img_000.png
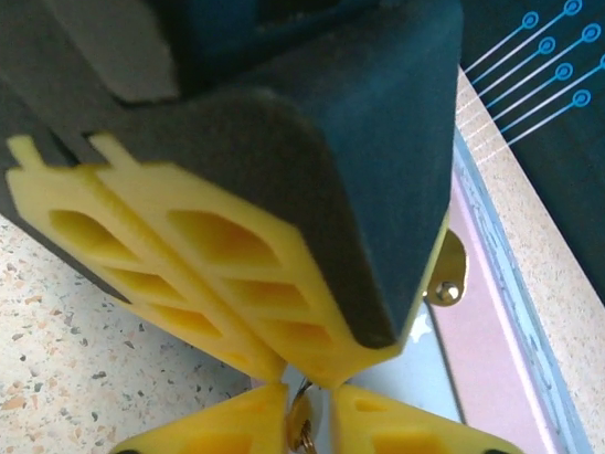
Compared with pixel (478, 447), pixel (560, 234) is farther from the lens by 43.6 cm.
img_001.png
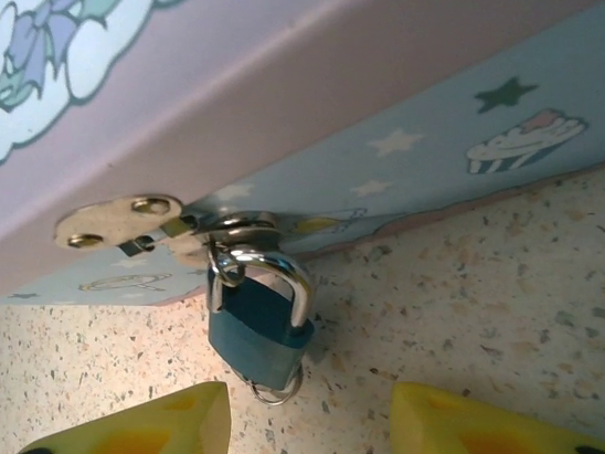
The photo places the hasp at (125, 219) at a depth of 5.8 cm.
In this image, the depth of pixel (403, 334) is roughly 10.0 cm.
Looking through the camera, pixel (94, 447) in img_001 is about 6.5 cm away.
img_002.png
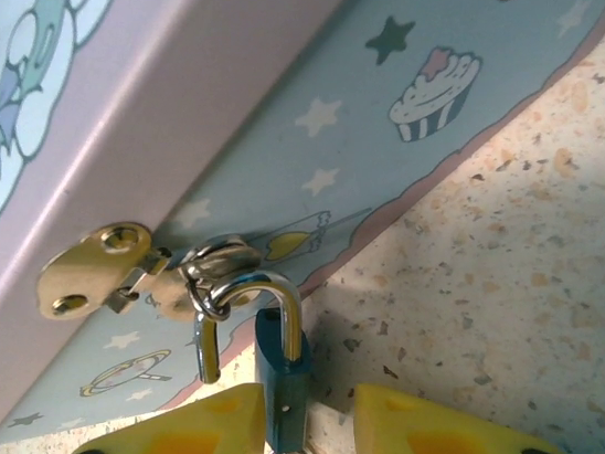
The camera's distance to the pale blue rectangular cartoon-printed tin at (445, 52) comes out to 6.6 cm.
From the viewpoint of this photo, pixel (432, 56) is 6.6 cm away.
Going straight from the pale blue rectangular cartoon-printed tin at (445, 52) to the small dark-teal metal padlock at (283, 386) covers 7.0 cm.
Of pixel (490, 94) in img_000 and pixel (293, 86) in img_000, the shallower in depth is pixel (293, 86) in img_000.
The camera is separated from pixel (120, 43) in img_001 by 4.7 cm.
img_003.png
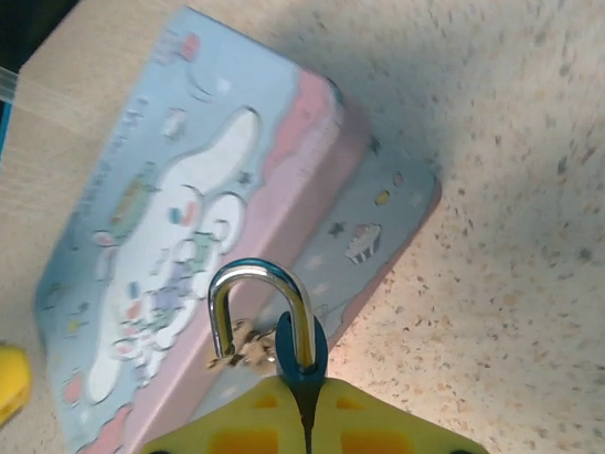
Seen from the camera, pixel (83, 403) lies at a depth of 17.0 cm.
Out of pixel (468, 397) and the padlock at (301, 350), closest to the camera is the padlock at (301, 350).
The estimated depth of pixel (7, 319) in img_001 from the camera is 22.9 cm.
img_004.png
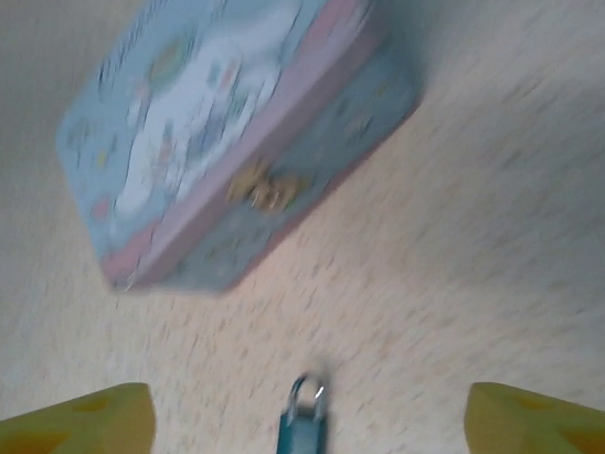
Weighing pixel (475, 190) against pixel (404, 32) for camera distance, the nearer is pixel (475, 190).
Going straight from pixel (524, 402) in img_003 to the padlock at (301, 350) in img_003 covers 9.3 cm.
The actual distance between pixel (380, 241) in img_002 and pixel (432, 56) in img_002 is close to 5.0 cm.
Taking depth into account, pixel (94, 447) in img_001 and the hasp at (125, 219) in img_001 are 3.7 cm apart.
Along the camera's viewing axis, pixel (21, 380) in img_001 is 21.0 cm out.
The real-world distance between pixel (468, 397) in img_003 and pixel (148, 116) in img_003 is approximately 17.0 cm.
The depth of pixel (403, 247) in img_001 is 10.4 cm.
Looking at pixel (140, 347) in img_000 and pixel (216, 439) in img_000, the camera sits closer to pixel (216, 439) in img_000.
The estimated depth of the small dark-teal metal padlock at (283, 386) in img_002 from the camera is 9.0 cm.
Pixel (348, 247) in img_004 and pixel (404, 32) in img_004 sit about 12.1 cm from each other.
